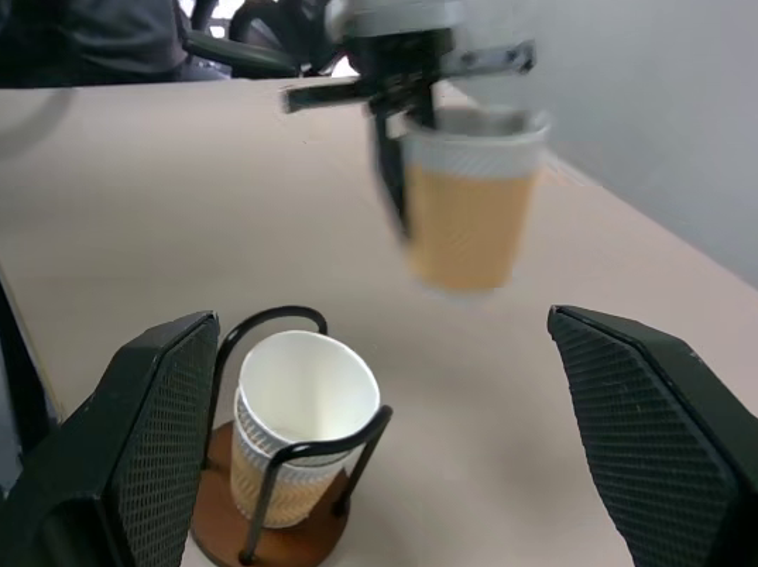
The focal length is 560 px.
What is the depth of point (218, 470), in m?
0.334
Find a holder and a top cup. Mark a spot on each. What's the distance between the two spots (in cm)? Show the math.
Holder: at (254, 553), depth ≈ 30.2 cm
Top cup: at (308, 388), depth ≈ 30.2 cm
Gap across the image ≈ 9.6 cm
Depth gap = 30.2 - 30.2 = 0.0 cm
Distance = √(gap across the image² + depth gap²) = √(9.6² + 0.0²) = 9.6 cm
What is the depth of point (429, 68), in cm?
25.9
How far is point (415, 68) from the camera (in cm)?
25.8
